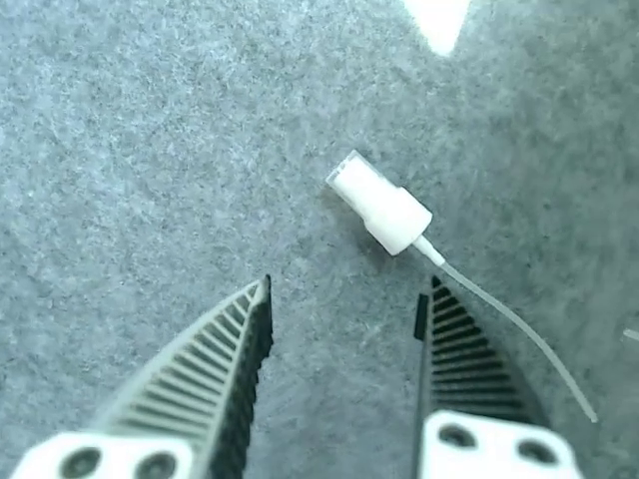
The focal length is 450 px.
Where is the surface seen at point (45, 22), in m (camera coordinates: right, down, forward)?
(-0.105, -0.084, 0.172)

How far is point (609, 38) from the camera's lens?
178 millimetres

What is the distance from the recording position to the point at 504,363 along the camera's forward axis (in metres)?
0.092

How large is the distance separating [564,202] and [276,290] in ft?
0.412

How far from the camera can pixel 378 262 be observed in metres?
0.190

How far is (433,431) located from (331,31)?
0.151 meters

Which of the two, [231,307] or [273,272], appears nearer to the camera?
[231,307]

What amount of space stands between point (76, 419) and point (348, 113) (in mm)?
178

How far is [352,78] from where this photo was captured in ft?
0.581

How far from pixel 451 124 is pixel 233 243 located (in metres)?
0.101

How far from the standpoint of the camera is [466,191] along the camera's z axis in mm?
186

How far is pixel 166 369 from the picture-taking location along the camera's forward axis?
9.4 cm

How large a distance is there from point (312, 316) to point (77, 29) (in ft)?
0.478

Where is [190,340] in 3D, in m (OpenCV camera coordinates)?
(-0.030, 0.023, 0.103)

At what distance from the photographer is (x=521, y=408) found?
82mm

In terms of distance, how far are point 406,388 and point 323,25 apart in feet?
0.510

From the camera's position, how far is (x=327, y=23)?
0.571 ft

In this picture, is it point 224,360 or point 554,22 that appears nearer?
point 224,360

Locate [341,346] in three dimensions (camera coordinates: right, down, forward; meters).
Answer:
(0.009, 0.046, 0.197)

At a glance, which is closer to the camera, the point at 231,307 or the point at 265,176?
the point at 231,307

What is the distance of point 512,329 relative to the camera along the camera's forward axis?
7.74 inches
